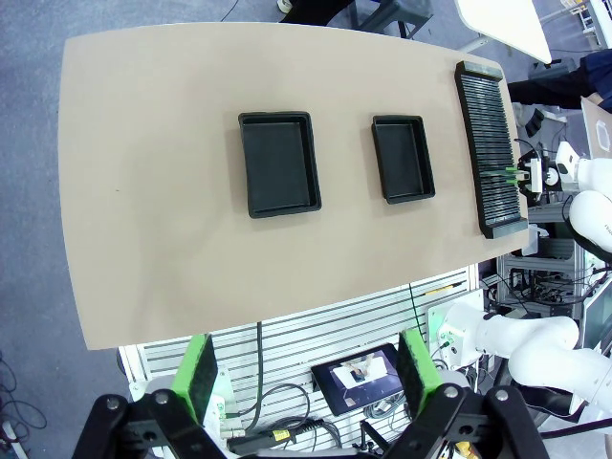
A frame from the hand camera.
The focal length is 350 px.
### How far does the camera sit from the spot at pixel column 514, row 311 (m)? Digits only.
2.067

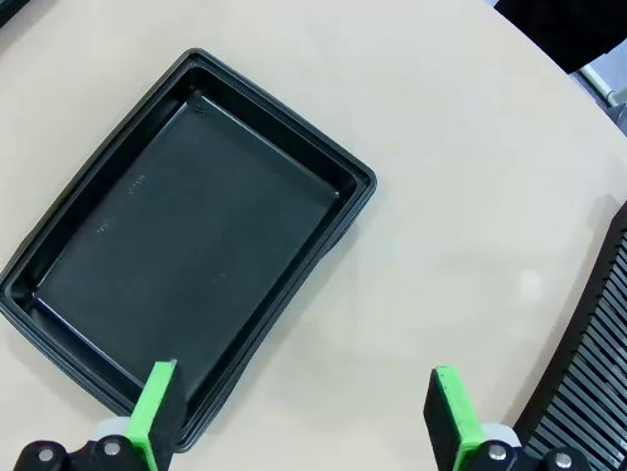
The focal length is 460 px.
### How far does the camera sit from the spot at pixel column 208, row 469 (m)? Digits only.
0.236

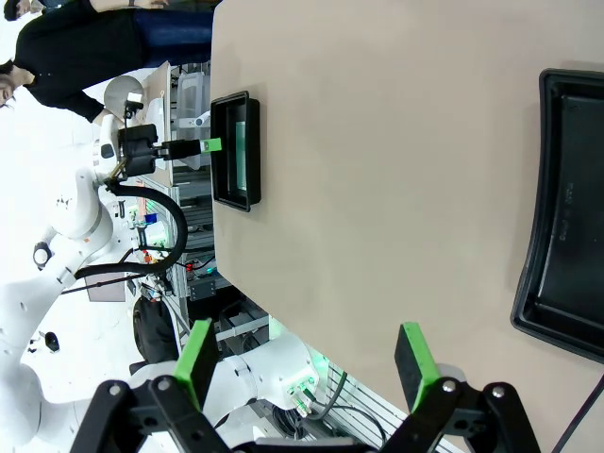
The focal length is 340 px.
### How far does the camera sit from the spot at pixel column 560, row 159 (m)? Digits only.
0.192

